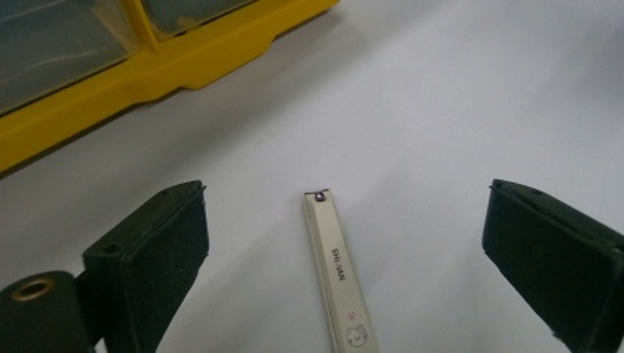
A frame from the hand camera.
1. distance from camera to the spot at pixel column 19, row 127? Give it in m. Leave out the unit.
0.129
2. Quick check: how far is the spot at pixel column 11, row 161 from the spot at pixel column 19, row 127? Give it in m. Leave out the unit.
0.016
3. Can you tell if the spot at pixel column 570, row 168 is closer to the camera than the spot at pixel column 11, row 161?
no
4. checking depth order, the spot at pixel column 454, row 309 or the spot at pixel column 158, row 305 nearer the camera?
spot at pixel column 158, row 305
